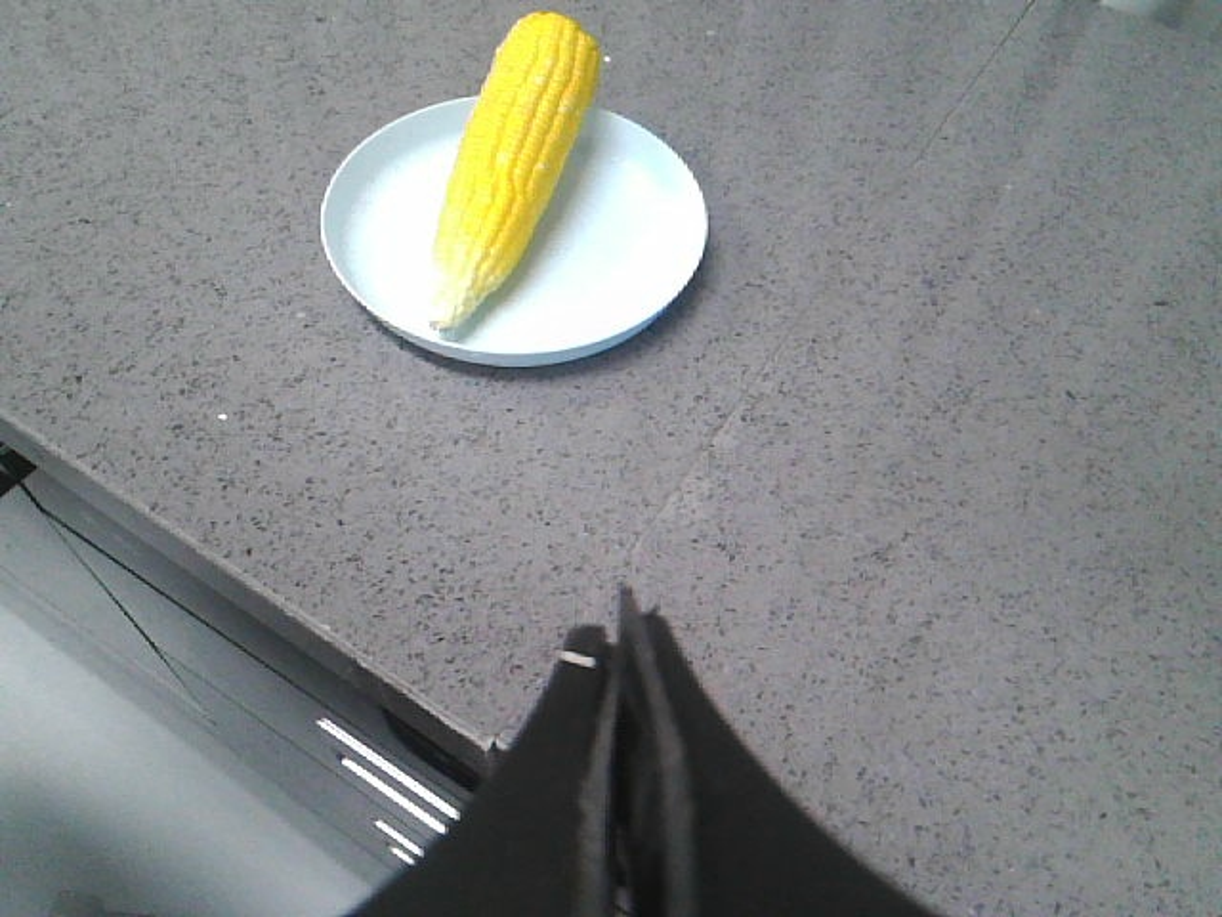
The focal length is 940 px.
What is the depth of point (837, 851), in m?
0.069
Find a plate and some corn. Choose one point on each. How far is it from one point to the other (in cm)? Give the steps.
Plate: at (617, 247), depth ≈ 46.7 cm
Corn: at (541, 85), depth ≈ 44.9 cm
Difference in the image plane ≈ 8.2 cm
Depth difference = 46.7 - 44.9 = 1.8 cm
Total distance = √(difference in the image plane² + depth difference²) = √(8.2² + 1.8²) = 8.4 cm
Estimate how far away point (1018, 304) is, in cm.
46.1
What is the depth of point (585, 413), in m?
0.408
